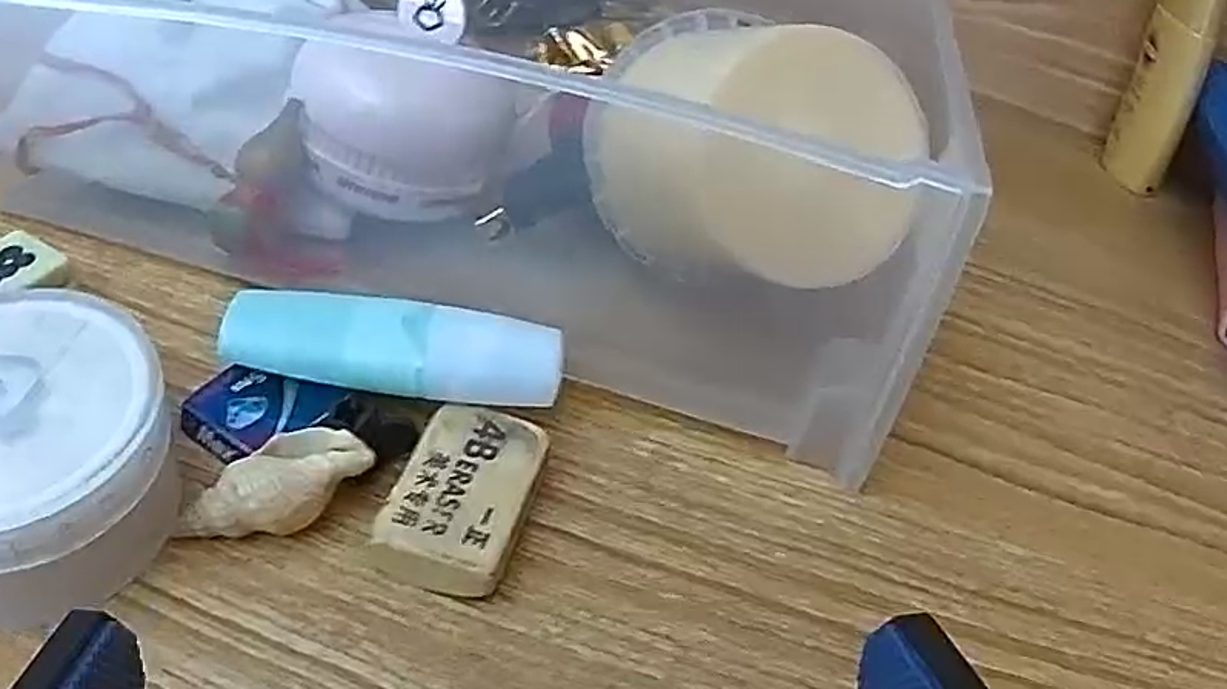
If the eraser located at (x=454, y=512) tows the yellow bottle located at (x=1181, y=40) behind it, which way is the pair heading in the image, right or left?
left
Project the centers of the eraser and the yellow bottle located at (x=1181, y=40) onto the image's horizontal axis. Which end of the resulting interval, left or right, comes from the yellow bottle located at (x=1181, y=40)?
right
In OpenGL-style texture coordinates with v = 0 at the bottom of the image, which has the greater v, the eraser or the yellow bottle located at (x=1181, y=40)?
the yellow bottle
